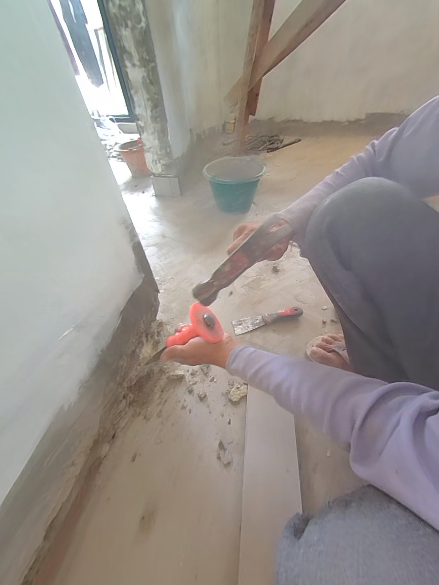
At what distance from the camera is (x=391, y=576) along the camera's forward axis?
11.5 cm

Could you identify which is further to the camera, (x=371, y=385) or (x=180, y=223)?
(x=180, y=223)

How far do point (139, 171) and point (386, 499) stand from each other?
146.1 cm

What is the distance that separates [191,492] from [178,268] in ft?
1.953

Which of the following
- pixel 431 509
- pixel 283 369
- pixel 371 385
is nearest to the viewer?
pixel 431 509

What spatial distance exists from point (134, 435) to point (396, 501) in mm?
437

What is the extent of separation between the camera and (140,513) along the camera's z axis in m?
0.362

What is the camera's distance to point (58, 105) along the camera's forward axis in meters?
0.222

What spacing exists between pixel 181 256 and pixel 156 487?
647mm

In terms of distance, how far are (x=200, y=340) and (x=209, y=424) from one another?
0.728 ft

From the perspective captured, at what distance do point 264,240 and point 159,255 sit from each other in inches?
25.83

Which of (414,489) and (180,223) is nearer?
(414,489)

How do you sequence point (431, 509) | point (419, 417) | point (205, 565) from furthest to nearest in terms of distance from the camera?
1. point (205, 565)
2. point (419, 417)
3. point (431, 509)

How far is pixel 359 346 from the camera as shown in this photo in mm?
410

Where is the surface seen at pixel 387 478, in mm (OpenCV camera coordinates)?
(137, 152, 173)

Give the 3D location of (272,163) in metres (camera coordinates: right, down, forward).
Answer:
(0.332, -0.812, 1.342)

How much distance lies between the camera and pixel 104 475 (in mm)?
391

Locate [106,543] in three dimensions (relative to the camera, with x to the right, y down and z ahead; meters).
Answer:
(-0.181, 0.403, 0.341)

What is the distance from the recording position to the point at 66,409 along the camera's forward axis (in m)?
0.261

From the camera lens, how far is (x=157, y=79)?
755 mm

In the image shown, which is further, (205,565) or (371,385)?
(205,565)

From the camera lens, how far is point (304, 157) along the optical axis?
1.463 metres

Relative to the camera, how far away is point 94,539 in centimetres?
34.2
